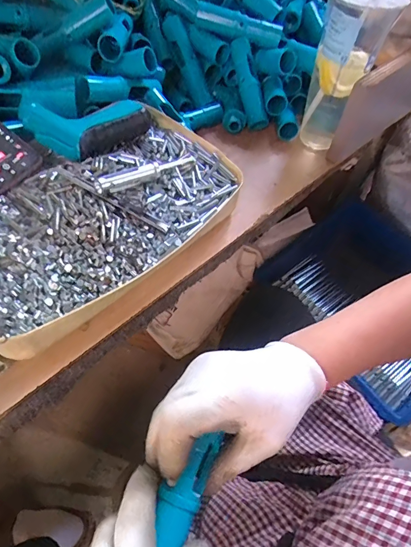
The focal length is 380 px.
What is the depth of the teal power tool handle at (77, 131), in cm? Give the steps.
Edges: (20, 121), (152, 121)
True size ≈ 15.3 cm
Size in pixels = 152 − 20 = 132 px
Distance = focal length × true size ÷ size in pixels = 380 × 15.3 ÷ 132 = 44.0 cm
